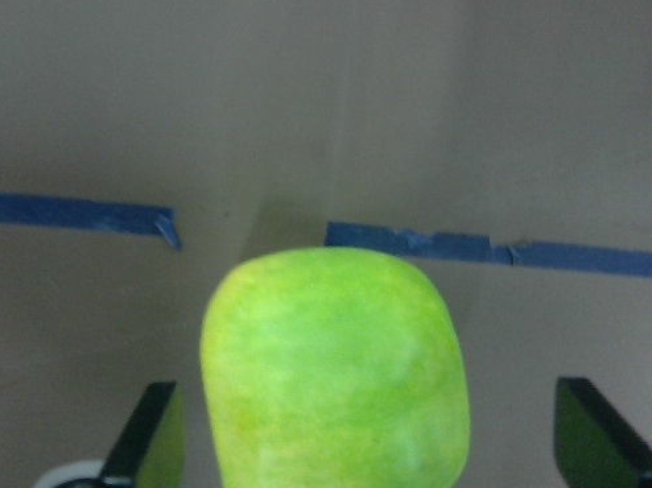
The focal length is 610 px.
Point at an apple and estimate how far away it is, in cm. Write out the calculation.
Pixel: (334, 375)
Edges: (202, 367), (462, 367)
Span in pixels = 462 - 202 = 260 px
True span ≈ 7.3 cm
Depth = focal length · true span / span in pixels = 610 · 7.3 / 260 = 17.1 cm
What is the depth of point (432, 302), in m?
0.175
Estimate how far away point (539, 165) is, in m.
0.215
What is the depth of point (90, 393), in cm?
21.0
